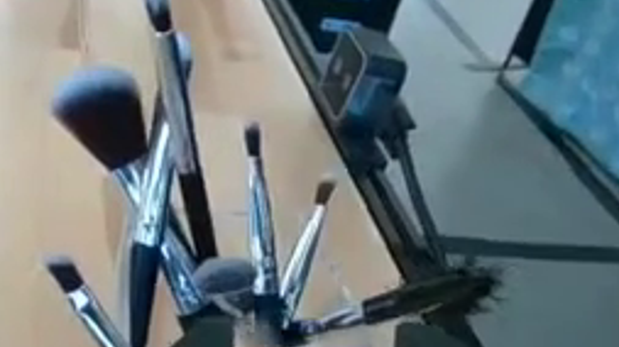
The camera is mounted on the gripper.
Input: Would you mind estimating how wide the brush tuft at (94, 108) is? (in millimetres) No need to be exact. Number only.
Output: 26
